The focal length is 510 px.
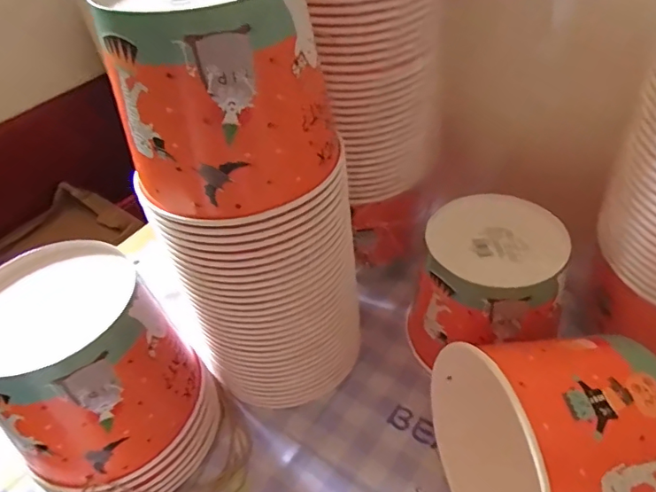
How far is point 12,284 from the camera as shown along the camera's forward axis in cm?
41.8

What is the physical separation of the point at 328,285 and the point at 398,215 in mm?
134

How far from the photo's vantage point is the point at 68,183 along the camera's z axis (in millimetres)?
1056

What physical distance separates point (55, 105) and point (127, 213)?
26.9 centimetres

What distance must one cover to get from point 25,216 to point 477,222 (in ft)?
3.000

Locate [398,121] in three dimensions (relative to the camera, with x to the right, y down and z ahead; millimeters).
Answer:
(69, -119, 490)

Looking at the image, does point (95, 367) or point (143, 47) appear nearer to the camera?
point (143, 47)

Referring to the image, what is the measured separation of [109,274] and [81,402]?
10.7 centimetres

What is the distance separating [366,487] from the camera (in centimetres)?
45.3

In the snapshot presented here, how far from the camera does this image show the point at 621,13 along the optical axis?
0.561 m

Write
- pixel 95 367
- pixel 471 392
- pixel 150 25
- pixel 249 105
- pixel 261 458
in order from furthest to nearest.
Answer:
pixel 261 458
pixel 471 392
pixel 95 367
pixel 249 105
pixel 150 25

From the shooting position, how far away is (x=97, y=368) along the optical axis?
1.192ft

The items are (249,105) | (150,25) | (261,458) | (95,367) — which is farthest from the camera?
(261,458)

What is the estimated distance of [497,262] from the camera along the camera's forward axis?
0.460 m

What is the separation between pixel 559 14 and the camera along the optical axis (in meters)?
0.559

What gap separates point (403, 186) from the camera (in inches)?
21.59

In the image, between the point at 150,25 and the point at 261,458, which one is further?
the point at 261,458

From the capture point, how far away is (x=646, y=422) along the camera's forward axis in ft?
1.081

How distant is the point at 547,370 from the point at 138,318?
0.295 metres

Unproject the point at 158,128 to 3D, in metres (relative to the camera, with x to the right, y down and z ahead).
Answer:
(-0.106, -0.074, 0.331)

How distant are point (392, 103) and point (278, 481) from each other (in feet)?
1.173

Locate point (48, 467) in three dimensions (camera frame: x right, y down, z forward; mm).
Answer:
(-213, 169, 404)
